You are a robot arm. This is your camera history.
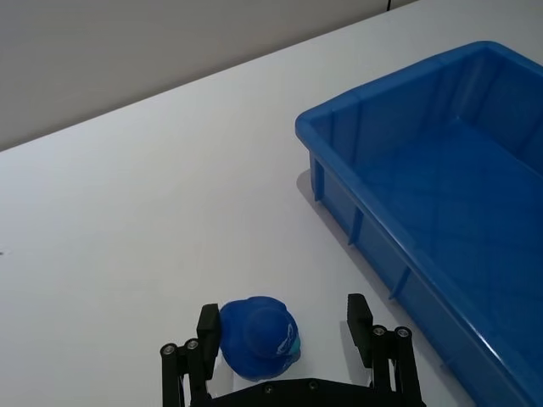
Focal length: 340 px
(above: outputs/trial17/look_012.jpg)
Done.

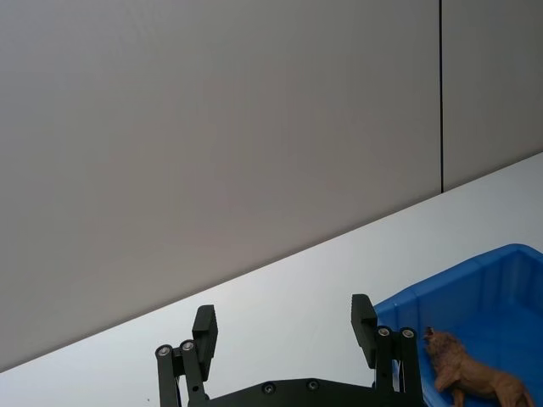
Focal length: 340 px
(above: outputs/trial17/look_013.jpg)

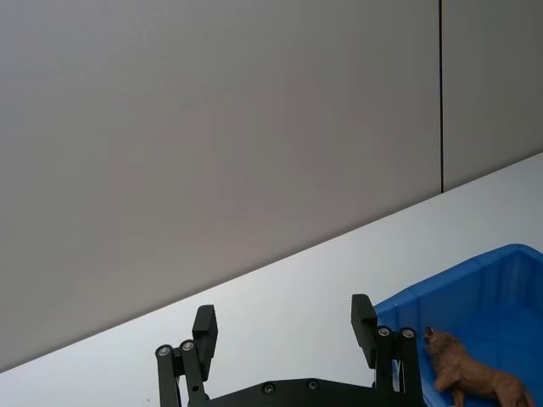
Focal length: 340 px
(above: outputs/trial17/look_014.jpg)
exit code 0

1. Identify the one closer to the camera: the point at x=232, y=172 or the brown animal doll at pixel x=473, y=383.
the brown animal doll at pixel x=473, y=383
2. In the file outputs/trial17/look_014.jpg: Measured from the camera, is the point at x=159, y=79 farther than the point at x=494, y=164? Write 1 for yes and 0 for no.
0
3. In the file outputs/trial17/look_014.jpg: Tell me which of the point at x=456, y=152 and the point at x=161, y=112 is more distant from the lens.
the point at x=456, y=152
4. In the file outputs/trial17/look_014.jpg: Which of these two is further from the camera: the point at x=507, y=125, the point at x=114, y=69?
the point at x=507, y=125
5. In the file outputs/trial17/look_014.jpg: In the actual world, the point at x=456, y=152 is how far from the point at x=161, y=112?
roughly 43.4 cm
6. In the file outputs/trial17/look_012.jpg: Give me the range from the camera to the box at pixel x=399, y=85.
roughly 22.5 cm
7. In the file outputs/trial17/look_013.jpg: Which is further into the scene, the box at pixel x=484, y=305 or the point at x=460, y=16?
the point at x=460, y=16
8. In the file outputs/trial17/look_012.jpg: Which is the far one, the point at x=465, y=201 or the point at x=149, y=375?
the point at x=465, y=201
